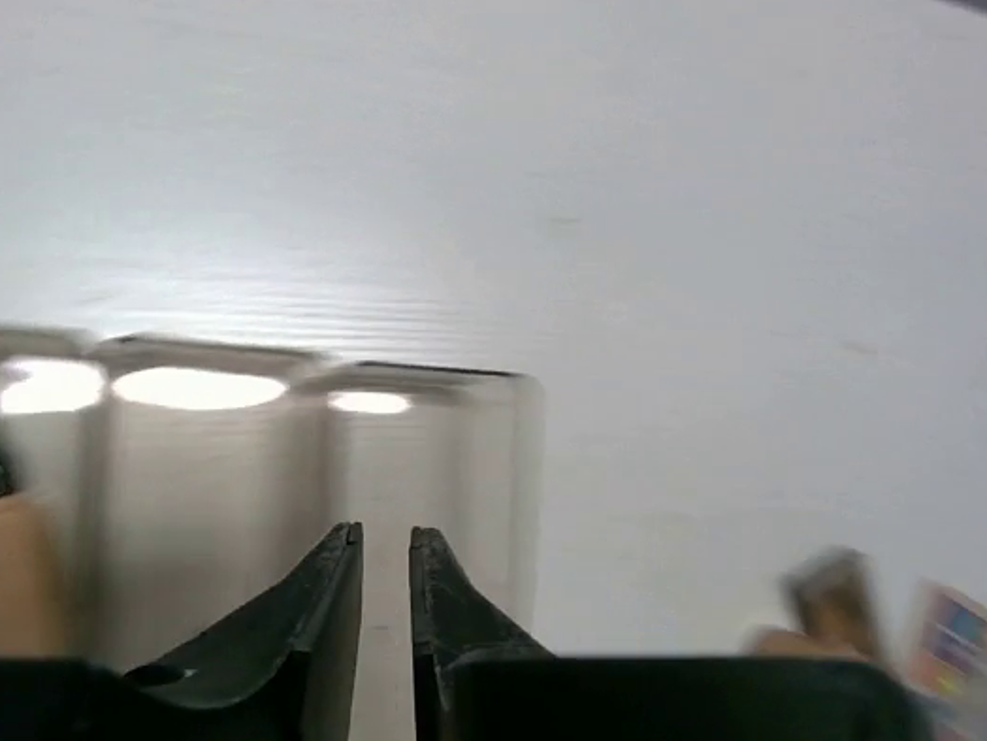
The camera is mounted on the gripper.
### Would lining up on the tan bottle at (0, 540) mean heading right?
No.

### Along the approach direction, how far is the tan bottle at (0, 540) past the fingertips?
About 5.3 cm.

